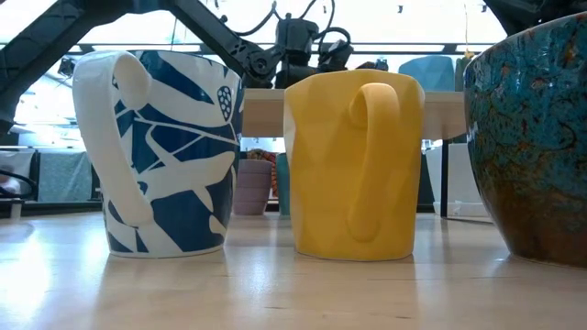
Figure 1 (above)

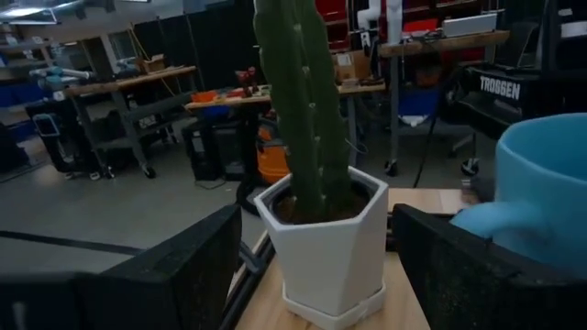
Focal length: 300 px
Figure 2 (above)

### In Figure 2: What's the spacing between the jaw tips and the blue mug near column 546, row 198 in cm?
7.4

